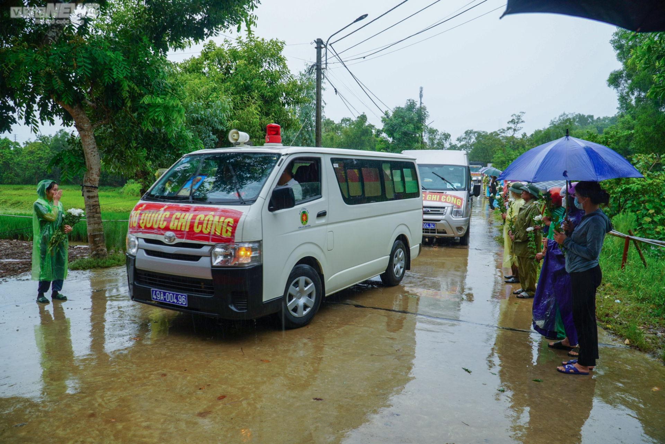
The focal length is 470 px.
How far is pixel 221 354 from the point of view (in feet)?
15.2

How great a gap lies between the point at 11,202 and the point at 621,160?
76.9ft

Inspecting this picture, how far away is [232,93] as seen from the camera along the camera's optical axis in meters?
18.3

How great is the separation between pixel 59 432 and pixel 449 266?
25.5 feet

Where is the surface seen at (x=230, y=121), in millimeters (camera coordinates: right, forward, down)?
(-3611, 16562, -3550)

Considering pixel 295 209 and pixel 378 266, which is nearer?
pixel 295 209

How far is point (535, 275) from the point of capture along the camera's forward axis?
7.29 metres

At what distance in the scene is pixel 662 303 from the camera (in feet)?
21.1

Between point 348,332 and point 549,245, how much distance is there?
7.98 ft

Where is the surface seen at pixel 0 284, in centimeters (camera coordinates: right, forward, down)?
(-531, 747, 100)

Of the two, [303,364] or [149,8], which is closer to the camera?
[303,364]

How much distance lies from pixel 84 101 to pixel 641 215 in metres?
11.1

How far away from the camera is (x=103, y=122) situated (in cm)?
898

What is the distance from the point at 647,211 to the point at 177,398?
31.5 feet

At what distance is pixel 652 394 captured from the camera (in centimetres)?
404

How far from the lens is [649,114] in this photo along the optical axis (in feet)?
87.8

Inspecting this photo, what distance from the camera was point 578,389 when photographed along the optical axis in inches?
161

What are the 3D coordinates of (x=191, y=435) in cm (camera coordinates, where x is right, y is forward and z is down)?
(-95, 314, 144)

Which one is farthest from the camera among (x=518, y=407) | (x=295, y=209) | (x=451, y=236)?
(x=451, y=236)

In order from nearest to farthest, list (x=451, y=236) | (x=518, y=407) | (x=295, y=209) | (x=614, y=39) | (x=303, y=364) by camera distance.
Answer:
(x=518, y=407)
(x=303, y=364)
(x=295, y=209)
(x=451, y=236)
(x=614, y=39)

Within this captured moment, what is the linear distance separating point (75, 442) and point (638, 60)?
8.59m

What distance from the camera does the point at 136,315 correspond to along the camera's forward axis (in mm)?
5816

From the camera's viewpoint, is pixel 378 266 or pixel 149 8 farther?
pixel 149 8
